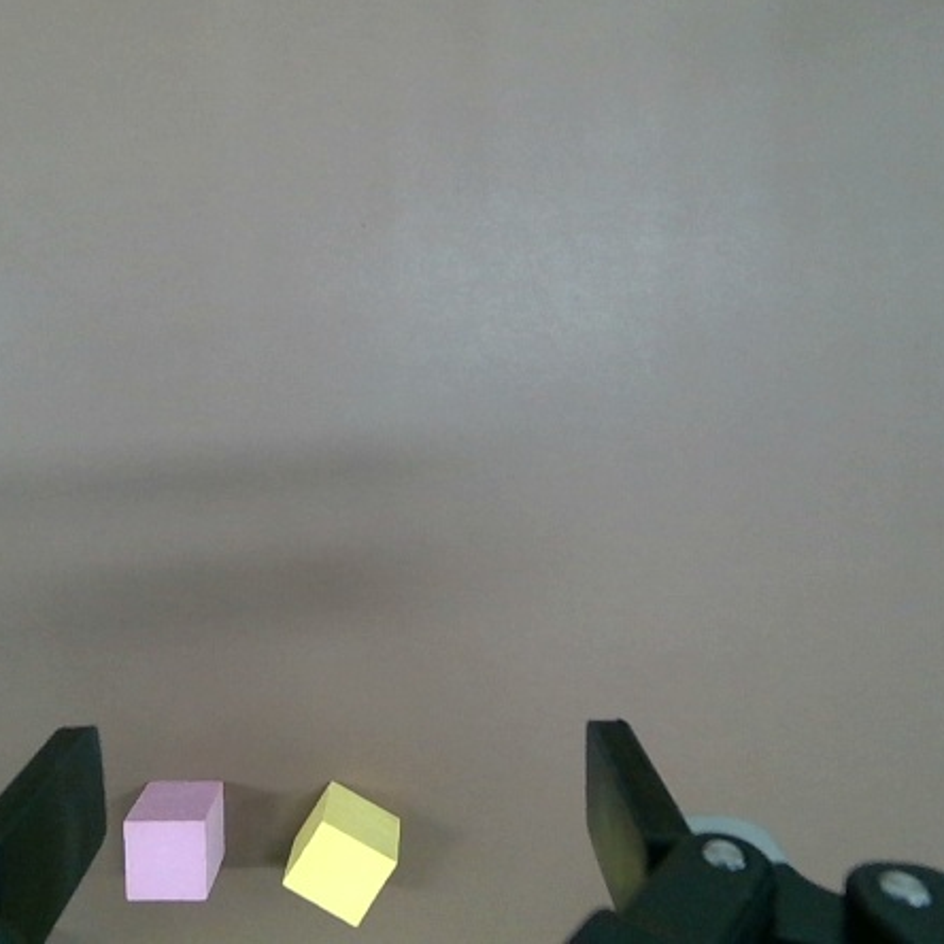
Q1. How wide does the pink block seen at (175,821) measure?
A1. 7.2 centimeters.

